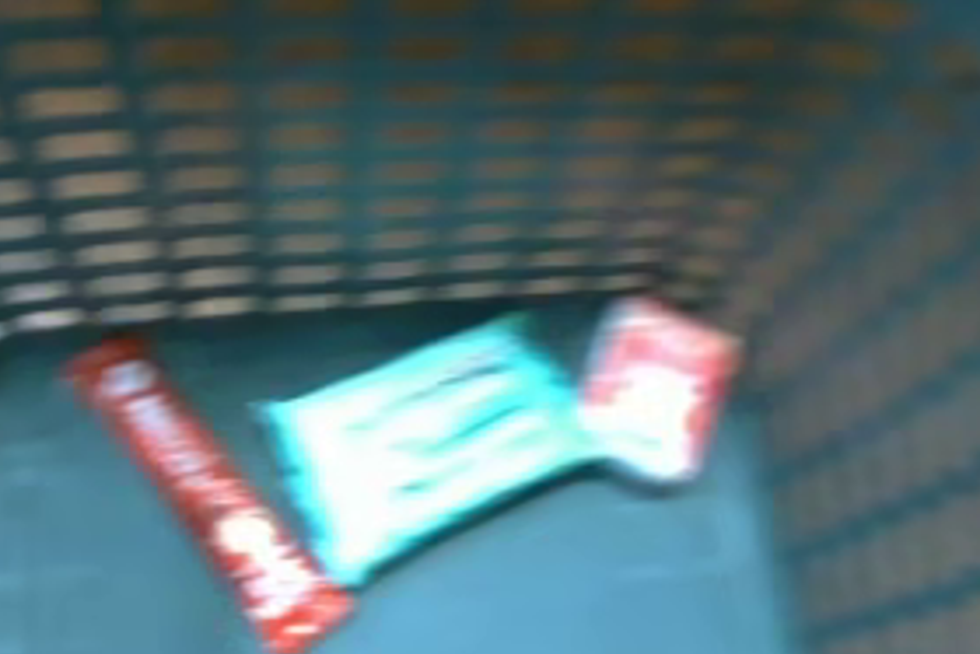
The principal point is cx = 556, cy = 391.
(1) Please state where the pale green packet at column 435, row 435 is relative to the camera as three numbers (x, y, z) in inches, using axes x right, y down, z forward.
Solution: (-1.9, 0.7, 19.0)
